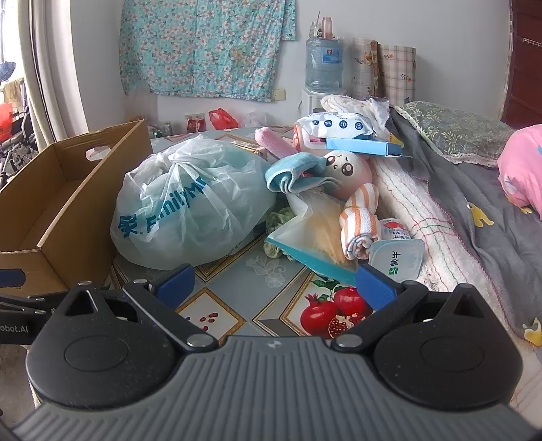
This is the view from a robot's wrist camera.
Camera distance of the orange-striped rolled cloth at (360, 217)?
10.6 inches
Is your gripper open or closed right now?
It's open.
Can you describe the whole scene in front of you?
A table with a fruit-patterned covering holds a large pale plastic bag and a jumbled pile of cloths and other items, with an open cardboard box to the left. Behind it are a teal patterned curtain on a pale wall and a blue water bottle on a dispenser. Dark gripper parts fill the bottom of the view.
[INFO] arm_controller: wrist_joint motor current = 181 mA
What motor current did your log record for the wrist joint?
181 mA
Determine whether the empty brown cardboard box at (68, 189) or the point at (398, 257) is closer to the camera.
the point at (398, 257)
